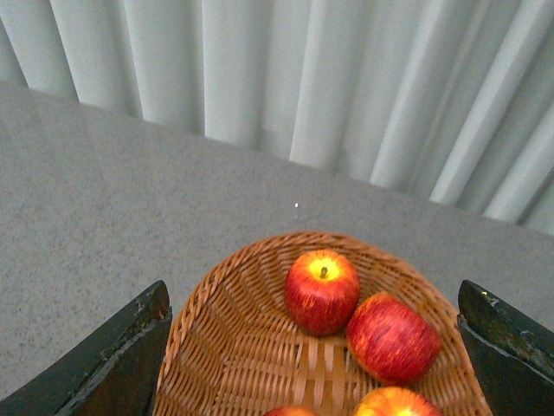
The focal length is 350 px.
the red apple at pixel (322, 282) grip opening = 6.4cm
